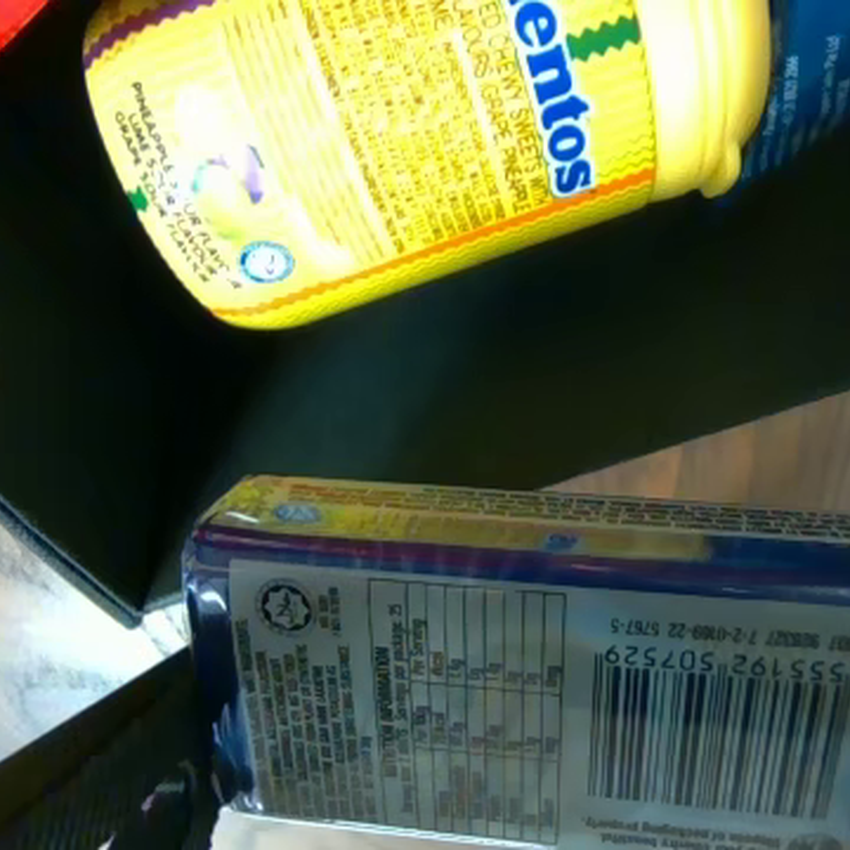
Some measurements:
The gripper's remaining advance to be level with the bottle at (357,142) is 35 mm.
To bring the jaws onto the bottle at (357,142) vertically in the wrist view, the gripper should travel 63 mm up.
To bring the tool in line with the bottle at (357,142), nudge it left.
